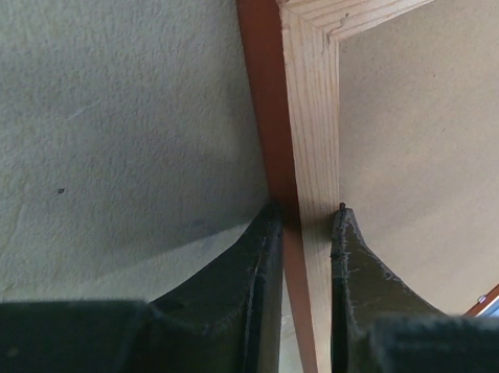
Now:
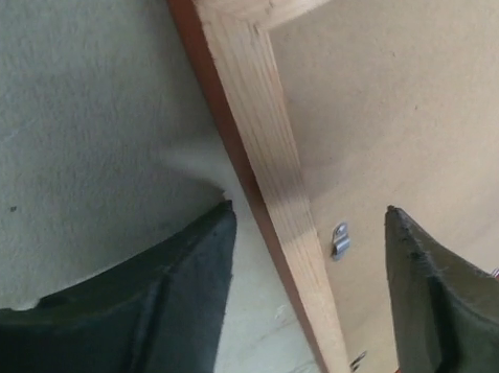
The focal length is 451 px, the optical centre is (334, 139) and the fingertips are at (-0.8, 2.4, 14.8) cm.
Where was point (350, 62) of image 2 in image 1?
[396, 78]
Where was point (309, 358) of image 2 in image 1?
[299, 372]
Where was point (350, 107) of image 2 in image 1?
[387, 123]
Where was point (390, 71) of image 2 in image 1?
[428, 91]
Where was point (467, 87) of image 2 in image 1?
[488, 114]
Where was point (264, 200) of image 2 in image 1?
[302, 207]
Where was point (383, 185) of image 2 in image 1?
[400, 203]
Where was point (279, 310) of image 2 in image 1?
[284, 321]
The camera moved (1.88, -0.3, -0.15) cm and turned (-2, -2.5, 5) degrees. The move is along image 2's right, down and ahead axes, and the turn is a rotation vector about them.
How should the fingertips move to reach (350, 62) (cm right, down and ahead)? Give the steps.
Same point in image 1: (396, 78)
Lens distortion: small
Corrected for the turn = (396, 78) rotated by (2, 2.5, -5) degrees = (410, 55)
Shift in x = 410 - 350 = 60 px
Pixels from centre = 410 - 334 = 76 px
Depth = (focal length * move right - pixels from centre * move ahead) / shift = (451 * 1.88 - 76 * (-0.15)) / 60 = (847.88 - (-11.4)) / 60 = 859.28 / 60 = 14.3 cm
Right of the camera = (x - centre x) * depth / focal length = (350 - 334) * 14.3 / 451 = 0.5 cm
Down from the camera = (y - centre y) * depth / focal length = (62 - 139) * 14.3 / 451 = -2.4 cm
From the fingertips = (right, down, depth) - fingertips = (0.5, -2.4, 14.3) - (-0.8, 2.4, 14.8) = (1.3, -4.8, -0.5) cm
If I closed now, would that point be between the fingertips? no
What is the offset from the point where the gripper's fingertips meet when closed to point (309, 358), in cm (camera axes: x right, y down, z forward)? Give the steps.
Same point in image 1: (299, 372)
Lens distortion: small
Corrected for the turn = (299, 372) rotated by (2, 2.5, -5) degrees = (339, 353)
Shift in x = 339 - 309 = 30 px
Pixels from centre = 339 - 334 = 5 px
Depth = (focal length * move right - pixels from centre * move ahead) / shift = (451 * 1.88 - 5 * (-0.15)) / 30 = (847.88 - (-0.75)) / 30 = 848.63 / 30 = 28.3 cm
Right of the camera ≈ -1.6 cm
Down from the camera ≈ 13.9 cm
From the fingertips = (right, down, depth) - fingertips = (-1.6, 13.9, 28.3) - (-0.8, 2.4, 14.8) = (-0.8, 11.5, 13.5) cm
If I closed now, would that point be between the fingertips? no
